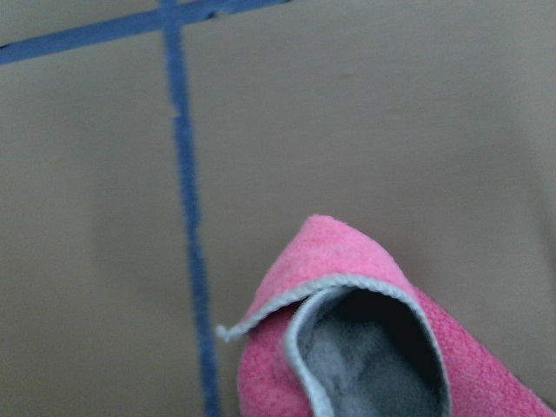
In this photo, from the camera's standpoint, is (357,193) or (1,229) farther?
(1,229)

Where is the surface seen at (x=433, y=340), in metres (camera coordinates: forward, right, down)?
(0.137, 0.053, 0.045)

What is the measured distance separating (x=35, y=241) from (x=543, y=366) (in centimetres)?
25.5

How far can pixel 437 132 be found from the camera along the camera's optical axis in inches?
7.02

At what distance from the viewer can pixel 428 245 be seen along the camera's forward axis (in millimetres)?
182

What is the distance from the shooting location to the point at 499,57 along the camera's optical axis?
172mm

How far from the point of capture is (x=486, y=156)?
0.176 meters

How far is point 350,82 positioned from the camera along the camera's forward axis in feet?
0.599

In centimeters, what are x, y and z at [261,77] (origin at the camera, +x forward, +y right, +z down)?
(18.9, -0.8, -6.1)

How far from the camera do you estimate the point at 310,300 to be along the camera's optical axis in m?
0.127

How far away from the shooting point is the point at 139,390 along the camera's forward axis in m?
0.209

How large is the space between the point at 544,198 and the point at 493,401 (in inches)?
3.55

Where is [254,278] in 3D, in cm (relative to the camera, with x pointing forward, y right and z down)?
(19.5, -1.2, 3.5)

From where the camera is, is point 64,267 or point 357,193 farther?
point 64,267

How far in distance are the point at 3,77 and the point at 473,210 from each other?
0.796ft

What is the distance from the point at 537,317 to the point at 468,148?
8.0cm

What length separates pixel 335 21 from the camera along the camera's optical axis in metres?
0.182

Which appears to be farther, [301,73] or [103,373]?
[103,373]

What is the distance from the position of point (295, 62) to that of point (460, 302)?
133mm

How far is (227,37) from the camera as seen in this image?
190 mm

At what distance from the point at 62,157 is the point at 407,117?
0.566ft
